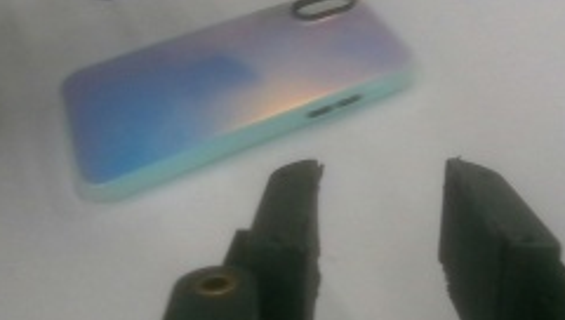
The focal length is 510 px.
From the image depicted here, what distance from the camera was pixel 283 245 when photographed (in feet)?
0.25

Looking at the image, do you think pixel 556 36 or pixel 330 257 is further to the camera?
pixel 556 36

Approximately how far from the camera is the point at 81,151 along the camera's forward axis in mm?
211

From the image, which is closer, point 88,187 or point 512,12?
point 88,187

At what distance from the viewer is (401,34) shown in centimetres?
24.1

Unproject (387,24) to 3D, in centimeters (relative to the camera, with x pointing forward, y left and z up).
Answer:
(24.8, -5.2, 6.6)

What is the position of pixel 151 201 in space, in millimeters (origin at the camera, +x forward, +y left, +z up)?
(199, 48, -16)

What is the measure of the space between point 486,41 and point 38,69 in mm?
213

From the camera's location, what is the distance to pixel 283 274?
0.07 metres

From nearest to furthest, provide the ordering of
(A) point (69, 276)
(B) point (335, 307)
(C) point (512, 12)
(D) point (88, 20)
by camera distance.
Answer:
(B) point (335, 307)
(A) point (69, 276)
(C) point (512, 12)
(D) point (88, 20)

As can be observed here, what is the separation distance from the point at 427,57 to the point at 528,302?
17.4 centimetres

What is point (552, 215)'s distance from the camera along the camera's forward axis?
0.17m

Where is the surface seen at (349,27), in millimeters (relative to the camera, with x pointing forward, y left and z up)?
(243, -32, 63)

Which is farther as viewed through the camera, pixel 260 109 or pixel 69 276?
pixel 260 109

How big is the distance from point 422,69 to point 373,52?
0.077 ft

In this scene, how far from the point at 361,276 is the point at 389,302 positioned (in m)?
0.01

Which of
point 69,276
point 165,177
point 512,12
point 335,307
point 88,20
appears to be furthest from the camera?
point 88,20

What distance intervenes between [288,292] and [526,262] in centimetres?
3.5

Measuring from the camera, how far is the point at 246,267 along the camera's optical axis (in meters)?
0.08

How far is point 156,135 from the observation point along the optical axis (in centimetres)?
21.2

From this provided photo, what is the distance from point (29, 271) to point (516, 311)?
16.7 centimetres

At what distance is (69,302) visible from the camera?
0.576 ft

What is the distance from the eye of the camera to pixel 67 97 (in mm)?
235
